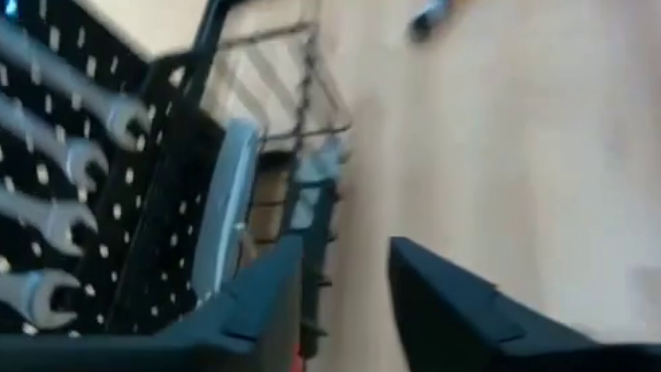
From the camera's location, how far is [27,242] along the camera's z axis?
0.700ft

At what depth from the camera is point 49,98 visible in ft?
0.764

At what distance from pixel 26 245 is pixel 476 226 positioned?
259 mm

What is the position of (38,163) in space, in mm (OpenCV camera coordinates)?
(-156, -12, 222)

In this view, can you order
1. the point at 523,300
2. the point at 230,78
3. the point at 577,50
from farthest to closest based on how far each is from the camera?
the point at 230,78, the point at 577,50, the point at 523,300

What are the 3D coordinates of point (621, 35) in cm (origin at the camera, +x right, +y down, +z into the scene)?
(19.4, -10.1, 29.8)

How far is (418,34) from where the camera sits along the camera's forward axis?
0.379m

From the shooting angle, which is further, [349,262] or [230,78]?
[230,78]

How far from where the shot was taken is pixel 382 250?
305 millimetres

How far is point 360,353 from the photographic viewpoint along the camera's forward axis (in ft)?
0.916

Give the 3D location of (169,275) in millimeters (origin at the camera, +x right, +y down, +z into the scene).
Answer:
(-115, 65, 306)

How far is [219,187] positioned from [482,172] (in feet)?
0.617

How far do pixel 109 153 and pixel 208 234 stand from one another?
86mm

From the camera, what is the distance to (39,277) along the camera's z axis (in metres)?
0.199

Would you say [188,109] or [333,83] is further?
[333,83]

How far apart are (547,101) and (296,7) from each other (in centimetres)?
29.8

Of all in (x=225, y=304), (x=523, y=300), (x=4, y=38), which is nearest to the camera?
(x=225, y=304)

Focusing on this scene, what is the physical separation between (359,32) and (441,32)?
3.27 inches

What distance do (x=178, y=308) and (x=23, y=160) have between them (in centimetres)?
14.5

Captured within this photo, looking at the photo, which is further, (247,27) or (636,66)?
(247,27)

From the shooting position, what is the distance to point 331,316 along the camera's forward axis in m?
0.299

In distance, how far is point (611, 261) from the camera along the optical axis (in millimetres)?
242

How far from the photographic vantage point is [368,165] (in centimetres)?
34.3
